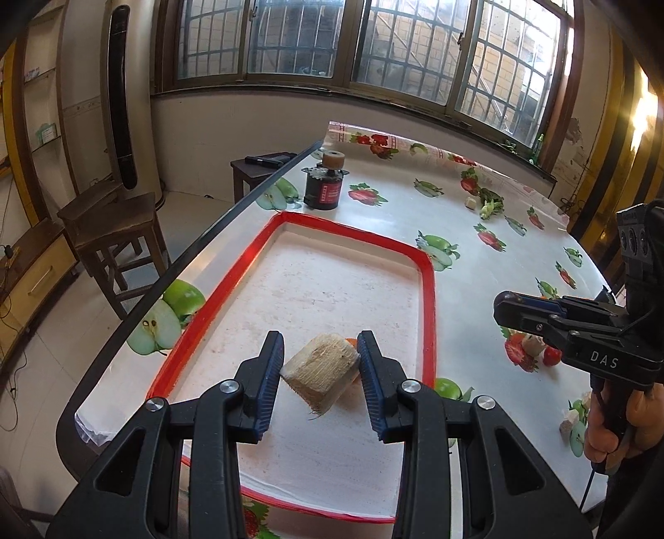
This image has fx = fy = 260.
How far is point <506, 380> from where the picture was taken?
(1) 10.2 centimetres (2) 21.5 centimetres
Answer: 2
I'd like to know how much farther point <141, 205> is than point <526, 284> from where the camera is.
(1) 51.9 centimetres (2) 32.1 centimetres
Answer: 1
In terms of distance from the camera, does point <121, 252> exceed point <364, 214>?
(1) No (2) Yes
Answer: 2
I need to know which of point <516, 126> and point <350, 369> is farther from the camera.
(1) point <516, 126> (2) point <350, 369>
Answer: 1
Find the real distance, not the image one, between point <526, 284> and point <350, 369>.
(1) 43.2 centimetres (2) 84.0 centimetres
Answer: 1
